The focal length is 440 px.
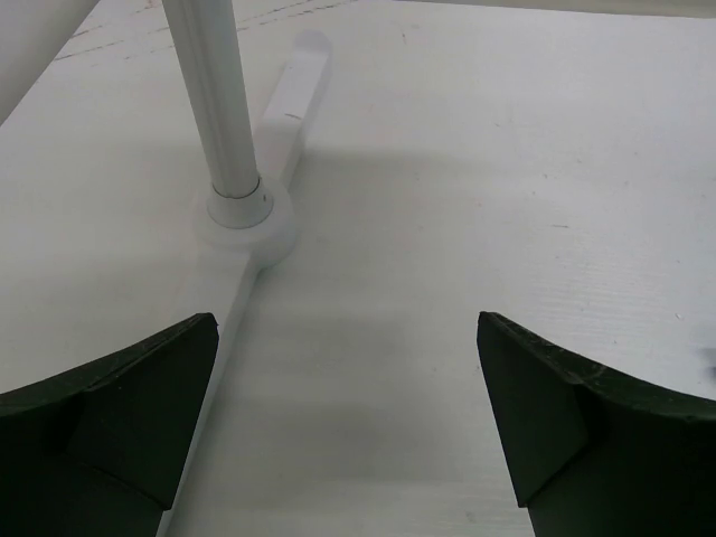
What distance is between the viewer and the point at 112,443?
90 millimetres

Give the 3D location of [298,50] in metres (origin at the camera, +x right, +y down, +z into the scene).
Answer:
(-0.049, -0.173, 0.337)

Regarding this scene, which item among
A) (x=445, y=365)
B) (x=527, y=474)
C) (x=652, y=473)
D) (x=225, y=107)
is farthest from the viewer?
(x=445, y=365)

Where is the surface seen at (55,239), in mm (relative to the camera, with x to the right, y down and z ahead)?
(-186, -21, 263)

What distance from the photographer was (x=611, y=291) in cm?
25.2

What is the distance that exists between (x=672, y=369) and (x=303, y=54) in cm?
31.9

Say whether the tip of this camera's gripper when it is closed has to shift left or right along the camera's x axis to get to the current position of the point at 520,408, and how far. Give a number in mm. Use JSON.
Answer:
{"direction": "right", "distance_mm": 46}

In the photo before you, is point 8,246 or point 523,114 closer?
point 8,246

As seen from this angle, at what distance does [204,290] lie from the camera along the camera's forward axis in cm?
22.4

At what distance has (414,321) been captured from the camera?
0.238 meters

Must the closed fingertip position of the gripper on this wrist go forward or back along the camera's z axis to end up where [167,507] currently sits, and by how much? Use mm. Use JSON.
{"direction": "back", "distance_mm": 35}

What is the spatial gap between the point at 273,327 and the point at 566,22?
40.1cm

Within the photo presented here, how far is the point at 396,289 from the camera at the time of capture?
9.78 inches

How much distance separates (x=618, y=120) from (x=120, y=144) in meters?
0.372

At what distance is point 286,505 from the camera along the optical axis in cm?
18.9

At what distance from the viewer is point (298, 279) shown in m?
0.251

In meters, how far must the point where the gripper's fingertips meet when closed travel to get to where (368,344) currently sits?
0.084

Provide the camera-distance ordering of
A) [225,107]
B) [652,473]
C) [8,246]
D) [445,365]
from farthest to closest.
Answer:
1. [8,246]
2. [445,365]
3. [225,107]
4. [652,473]

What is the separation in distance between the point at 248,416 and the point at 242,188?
114mm

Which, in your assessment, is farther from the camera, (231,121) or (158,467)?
(231,121)

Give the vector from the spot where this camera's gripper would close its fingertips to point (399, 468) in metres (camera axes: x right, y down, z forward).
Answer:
(0.023, 0.072, 0.049)

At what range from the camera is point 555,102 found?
34.5cm

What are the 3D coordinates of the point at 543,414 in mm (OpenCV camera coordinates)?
(41, 31, 97)

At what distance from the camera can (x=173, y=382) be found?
0.118m

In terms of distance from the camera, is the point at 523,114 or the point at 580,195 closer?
the point at 580,195

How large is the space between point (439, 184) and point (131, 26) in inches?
12.64

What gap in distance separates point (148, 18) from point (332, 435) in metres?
0.408
